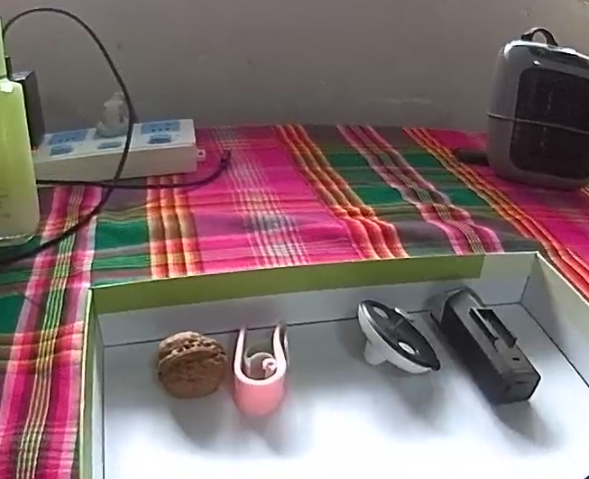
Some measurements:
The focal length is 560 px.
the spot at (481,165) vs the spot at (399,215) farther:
the spot at (481,165)
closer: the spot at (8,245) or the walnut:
the walnut
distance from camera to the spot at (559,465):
21 cm
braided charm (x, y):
not in frame
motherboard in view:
no
